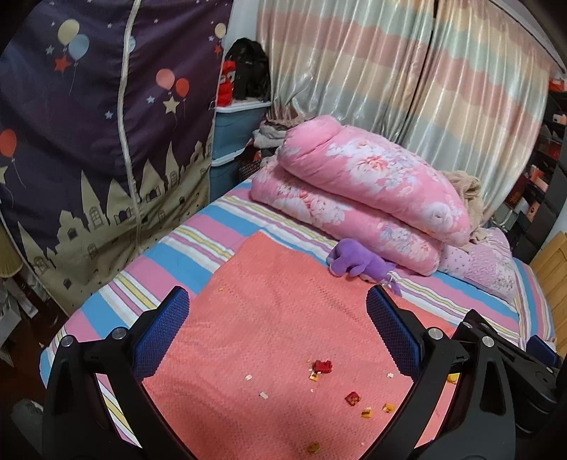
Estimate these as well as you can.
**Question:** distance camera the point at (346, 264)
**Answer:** It's 0.55 metres away.

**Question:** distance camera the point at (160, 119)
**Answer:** It's 0.77 metres away.

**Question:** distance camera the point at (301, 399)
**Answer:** It's 0.32 metres away.

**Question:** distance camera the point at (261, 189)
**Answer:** It's 0.73 metres away.

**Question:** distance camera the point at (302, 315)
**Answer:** It's 0.48 metres away.

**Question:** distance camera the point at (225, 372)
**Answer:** It's 0.34 metres away.

